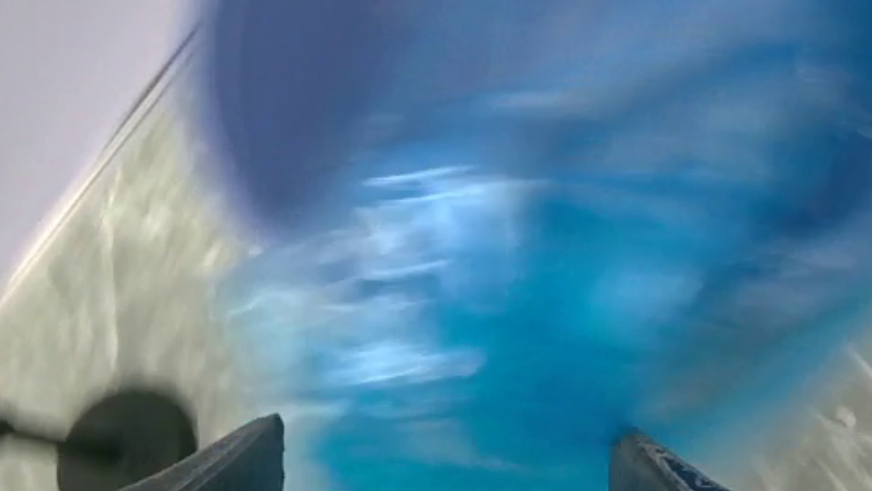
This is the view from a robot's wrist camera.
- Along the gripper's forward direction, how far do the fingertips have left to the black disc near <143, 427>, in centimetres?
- 19.3 cm.
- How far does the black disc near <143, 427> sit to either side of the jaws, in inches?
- 9.0 in to the left, roughly.
